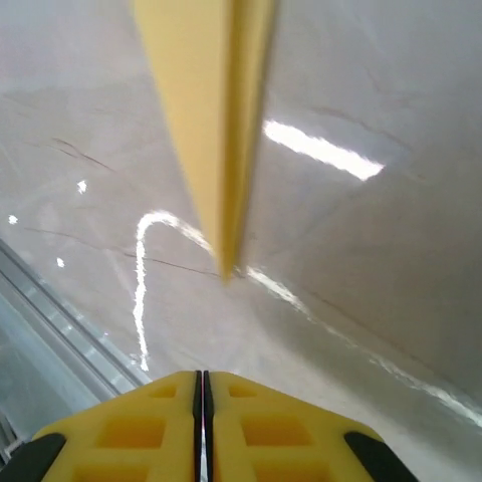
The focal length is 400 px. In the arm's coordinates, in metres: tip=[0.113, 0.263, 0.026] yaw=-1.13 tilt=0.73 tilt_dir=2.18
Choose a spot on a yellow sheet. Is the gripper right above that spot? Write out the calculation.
Yellow sheet: pixel (206, 45)
Spot straight below the gripper: (256, 338)
Error right in the picture: about -0.015 m
Error up in the picture: about 0.070 m
Picture right, in the arm's axes = (cos(yaw), sin(yaw)) = (cos(-1.13), sin(-1.13)) = (0.427, -0.904)
Picture up, in the arm's axes = (-sin(yaw), cos(yaw)) = (0.904, 0.427)
Move = error right * picture right + error up * picture up = -0.015 * (0.427, -0.904) + 0.070 * (0.904, 0.427) = (0.057, 0.043) m
Target = tip + move = (0.113, 0.263) + (0.057, 0.043) = (0.170, 0.306) m
Distance to move = sqrt(0.057^2 + 0.043^2) = 0.071 m
Lined up (within 0.02 m)? 0.071 >= 0.02, so no
